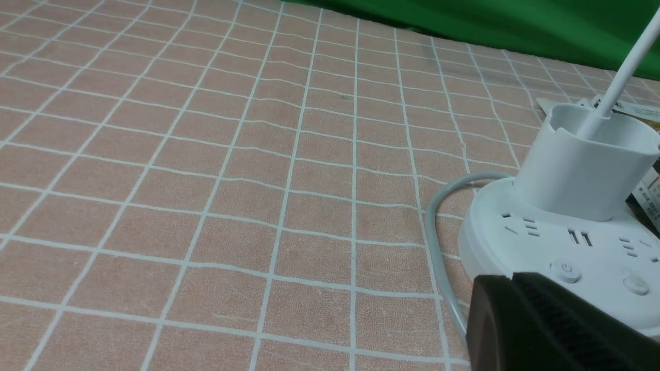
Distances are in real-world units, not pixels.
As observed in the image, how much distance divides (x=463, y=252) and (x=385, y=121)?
0.563 ft

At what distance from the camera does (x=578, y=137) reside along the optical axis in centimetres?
27.8

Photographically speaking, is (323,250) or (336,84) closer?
(323,250)

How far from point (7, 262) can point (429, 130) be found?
13.29 inches

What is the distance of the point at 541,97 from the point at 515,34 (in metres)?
0.14

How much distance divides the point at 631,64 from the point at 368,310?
21.3 centimetres

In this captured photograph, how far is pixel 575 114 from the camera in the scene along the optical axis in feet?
1.01

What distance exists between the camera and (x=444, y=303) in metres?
0.28

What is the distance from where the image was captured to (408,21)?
2.064ft

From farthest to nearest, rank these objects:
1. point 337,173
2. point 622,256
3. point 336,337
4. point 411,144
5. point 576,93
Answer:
point 576,93, point 411,144, point 337,173, point 622,256, point 336,337

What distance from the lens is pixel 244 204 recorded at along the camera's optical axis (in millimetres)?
319

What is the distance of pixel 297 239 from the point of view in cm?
30.0

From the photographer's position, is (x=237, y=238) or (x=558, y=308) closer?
(x=558, y=308)

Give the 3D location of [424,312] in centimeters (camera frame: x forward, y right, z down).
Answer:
(26.8, 5.3, 7.0)

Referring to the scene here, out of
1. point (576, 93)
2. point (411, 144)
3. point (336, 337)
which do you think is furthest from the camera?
point (576, 93)

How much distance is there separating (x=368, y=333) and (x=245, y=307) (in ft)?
0.23

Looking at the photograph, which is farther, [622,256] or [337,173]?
[337,173]

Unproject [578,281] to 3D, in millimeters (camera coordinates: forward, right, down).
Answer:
(264, 139, 51)

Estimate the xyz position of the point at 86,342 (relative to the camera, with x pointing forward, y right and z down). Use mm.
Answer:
(227, -119, 73)

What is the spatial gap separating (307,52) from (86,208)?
31.8 centimetres

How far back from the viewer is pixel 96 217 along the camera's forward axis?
0.955ft

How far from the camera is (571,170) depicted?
0.29 m

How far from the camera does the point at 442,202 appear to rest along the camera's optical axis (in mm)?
353
